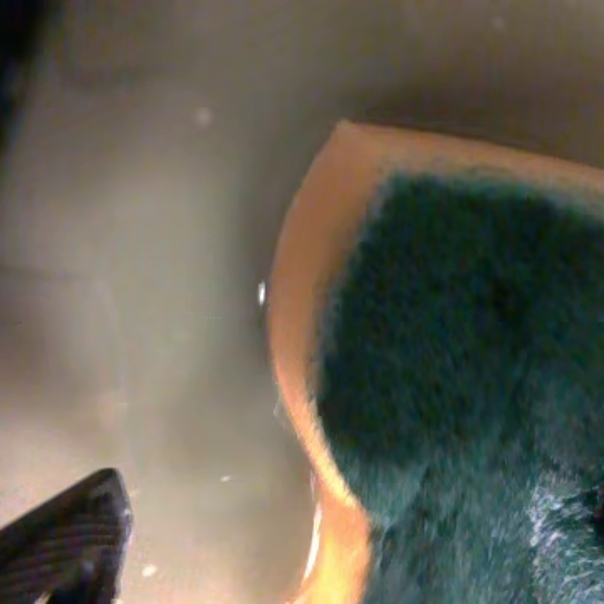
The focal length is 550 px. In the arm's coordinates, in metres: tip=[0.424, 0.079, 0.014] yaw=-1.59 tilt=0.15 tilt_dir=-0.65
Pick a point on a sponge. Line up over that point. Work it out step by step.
Sponge: pixel (539, 294)
Where the gripper would land: (361, 496)
Gap right in the image: about 0.021 m
Gap up in the image: about 0.042 m
Image right, in the arm's axes = (cos(yaw), sin(yaw)) = (cos(-1.59), sin(-1.59)) = (-0.019, -1.000)
Image up, in the arm's axes = (-sin(yaw), cos(yaw)) = (1.000, -0.019)
Move = gap right * image right + gap up * image up = 0.021 * (-0.019, -1.000) + 0.042 * (1.000, -0.019) = (0.042, -0.022) m
Target = tip + move = (0.424, 0.079) + (0.042, -0.022) = (0.466, 0.057) m
Length of the move = sqrt(0.042^2 + (-0.022)^2) = 0.047 m
Lined up already (within 0.02 m)? 0.047 >= 0.02, so no
